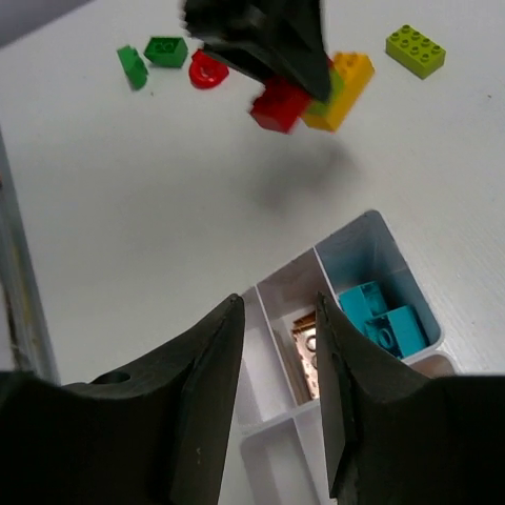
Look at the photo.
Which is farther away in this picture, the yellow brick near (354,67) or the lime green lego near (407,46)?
the lime green lego
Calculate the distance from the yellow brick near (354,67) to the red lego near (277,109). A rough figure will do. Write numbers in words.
eight centimetres
